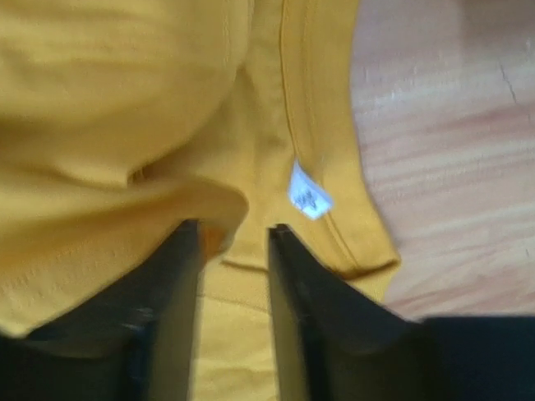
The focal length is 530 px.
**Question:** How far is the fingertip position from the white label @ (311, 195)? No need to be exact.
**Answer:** My estimate: 0.04 metres.

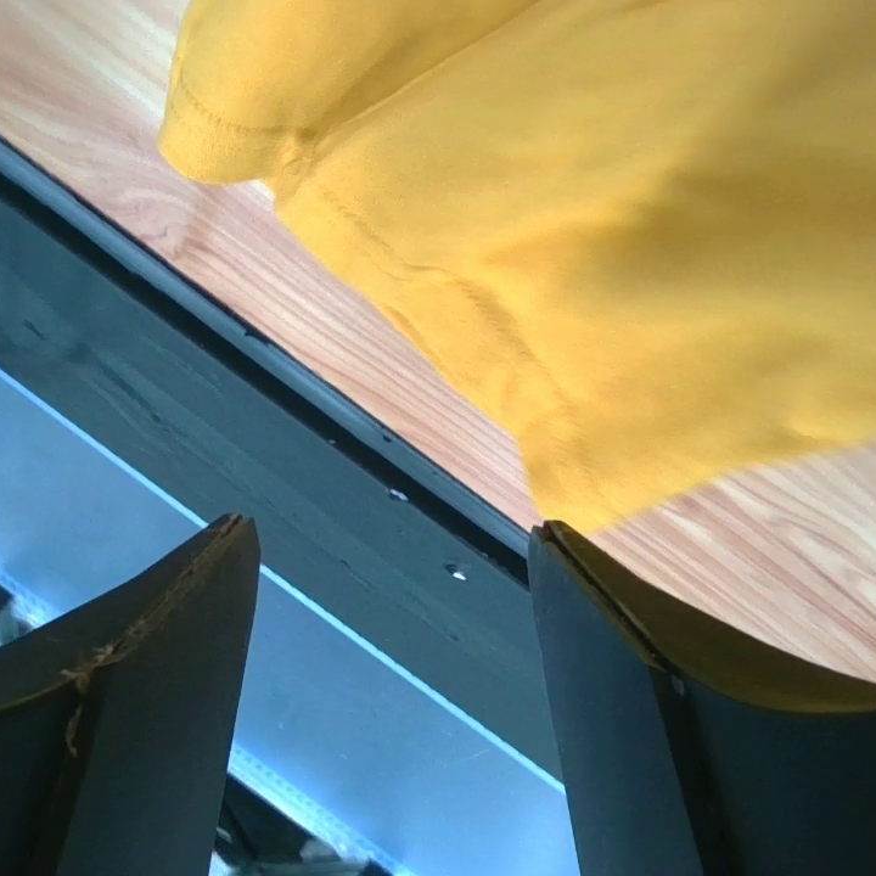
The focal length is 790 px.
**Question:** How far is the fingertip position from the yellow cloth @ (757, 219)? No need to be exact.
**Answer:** My estimate: 0.10 metres.

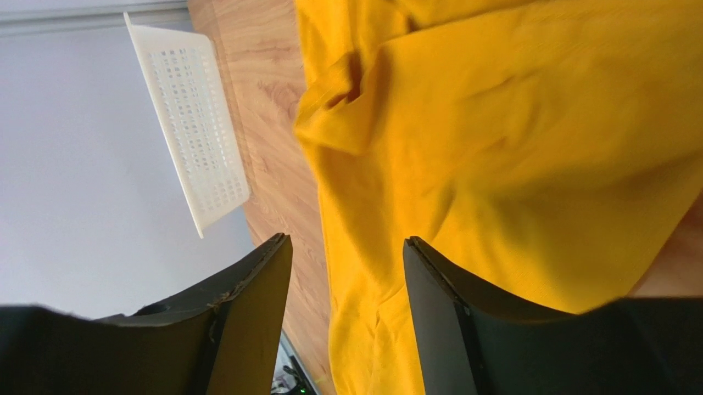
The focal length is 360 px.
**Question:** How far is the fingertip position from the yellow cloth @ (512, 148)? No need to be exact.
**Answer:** My estimate: 0.08 metres.

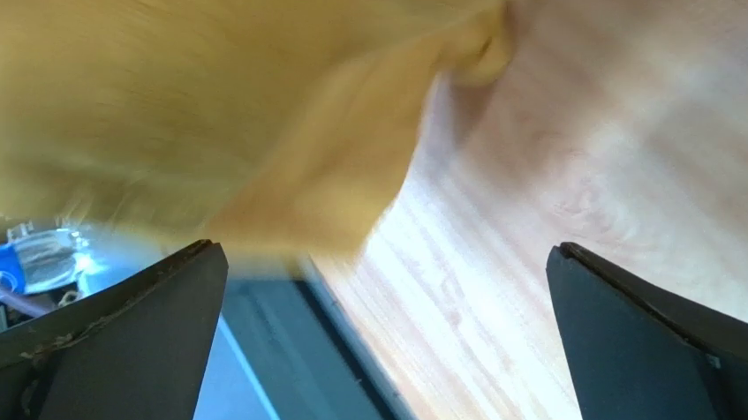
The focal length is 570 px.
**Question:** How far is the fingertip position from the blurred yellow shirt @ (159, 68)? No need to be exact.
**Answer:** My estimate: 0.07 metres.

